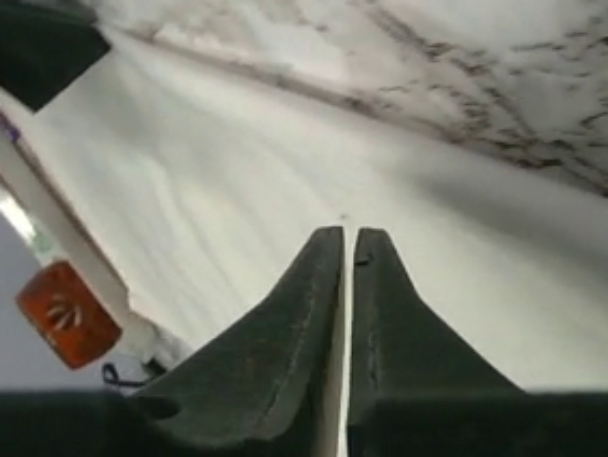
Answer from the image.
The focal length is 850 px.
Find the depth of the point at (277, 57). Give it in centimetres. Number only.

18.4

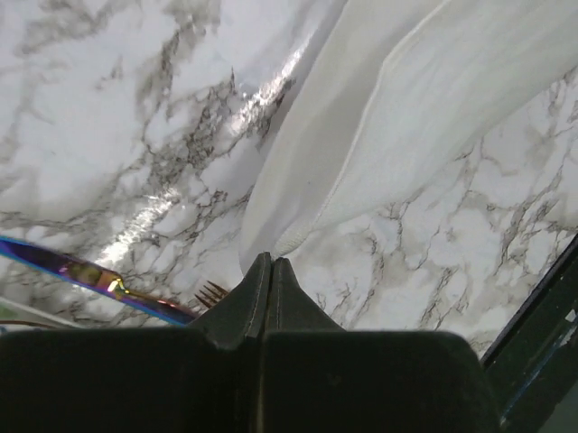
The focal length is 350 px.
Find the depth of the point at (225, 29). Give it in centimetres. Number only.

30.6

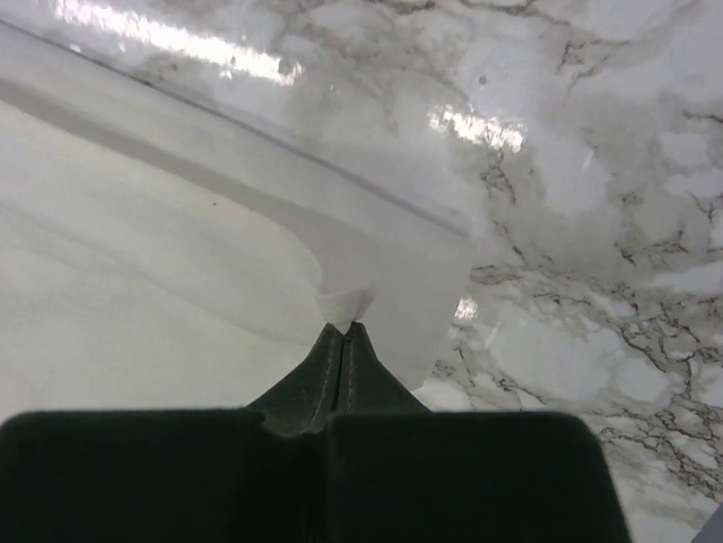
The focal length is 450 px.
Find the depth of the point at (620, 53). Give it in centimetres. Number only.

19.1

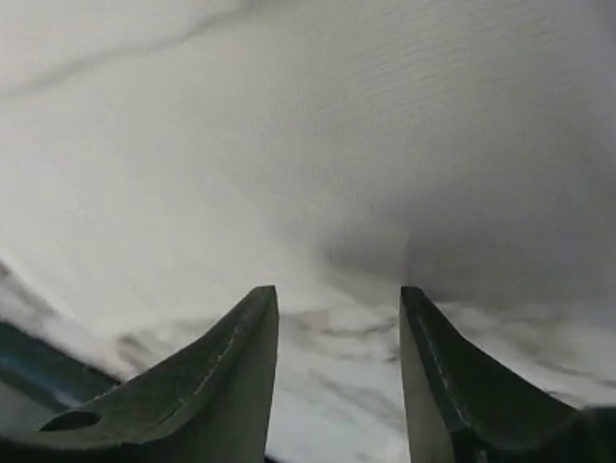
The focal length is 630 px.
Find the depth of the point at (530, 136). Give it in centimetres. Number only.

10.5

